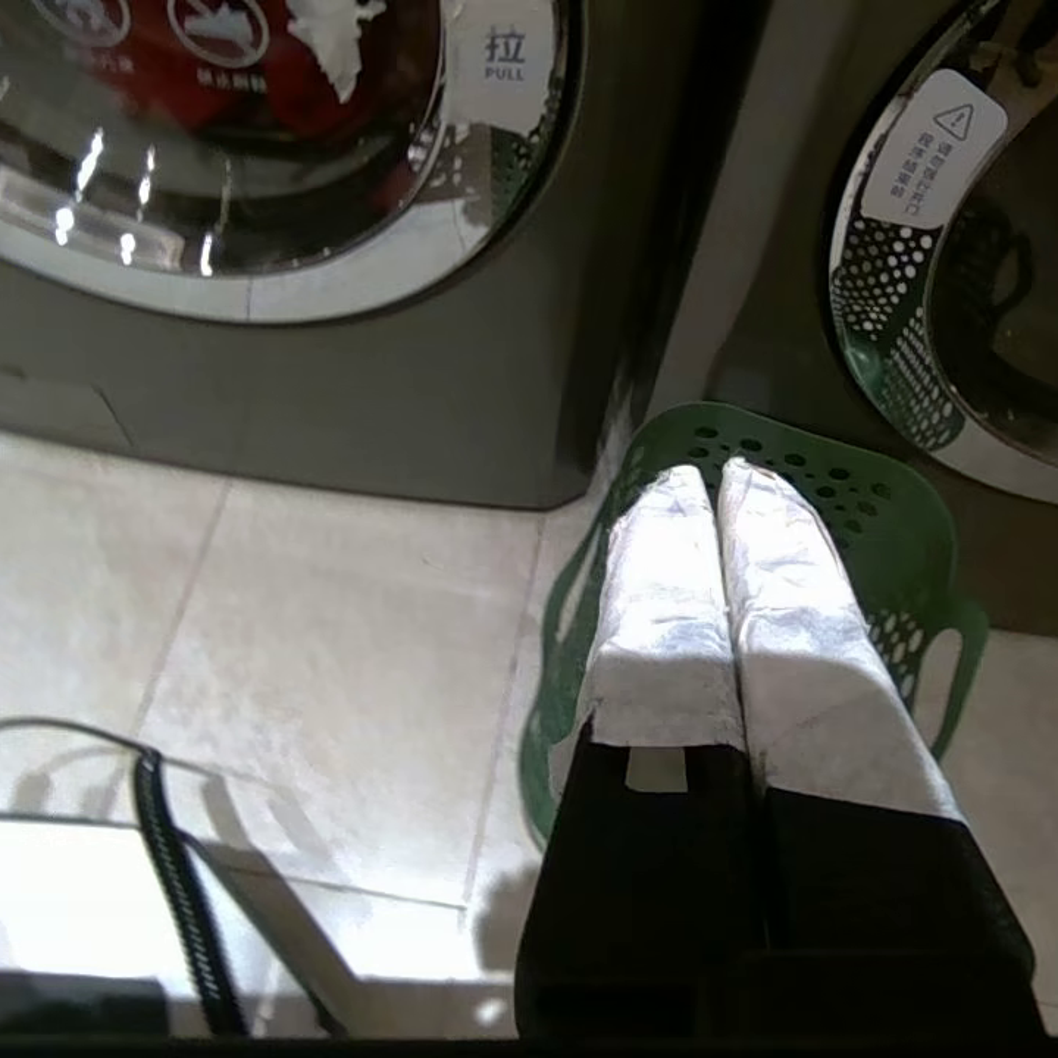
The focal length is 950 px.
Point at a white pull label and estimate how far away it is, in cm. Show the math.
Position in the image: (948, 130)
Edge pixels: (889, 222), (975, 87)
Size in pixels = √((975 − 889)² + (222 − 87)²) = 160 px
Actual size ≈ 9.1 cm
Distance from the camera = focal length × actual size / size in pixels = 950 × 9.1 / 160 = 54.0 cm
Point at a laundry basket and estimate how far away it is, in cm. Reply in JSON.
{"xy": [876, 501], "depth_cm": 81.9}
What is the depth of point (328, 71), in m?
0.563
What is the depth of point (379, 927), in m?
0.868
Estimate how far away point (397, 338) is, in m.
0.780
